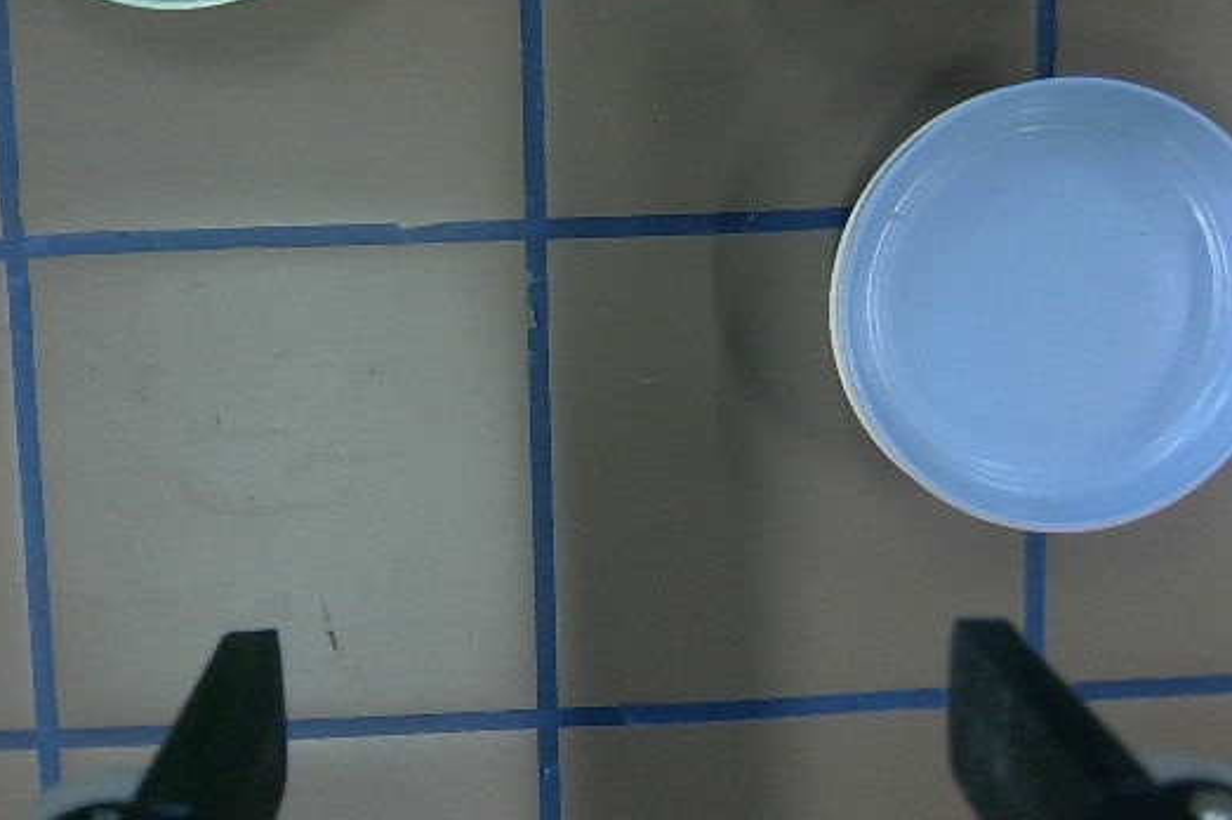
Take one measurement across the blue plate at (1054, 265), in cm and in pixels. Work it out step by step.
Physical size ≈ 20.2 cm
Edges: (1051, 81), (1051, 528)
Size in the image = 528 − 81 = 447 px
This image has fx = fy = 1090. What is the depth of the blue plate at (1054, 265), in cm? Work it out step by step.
Distance from the camera = focal length × physical size / size in the image = 1090 × 20.2 / 447 = 49.3 cm
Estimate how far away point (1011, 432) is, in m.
0.52
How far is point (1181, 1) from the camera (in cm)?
51.2
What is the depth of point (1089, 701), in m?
0.54
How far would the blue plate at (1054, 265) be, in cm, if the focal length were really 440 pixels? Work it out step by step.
Distance from the camera = focal length × physical size / size in the image = 440 × 20.2 / 447 = 19.9 cm
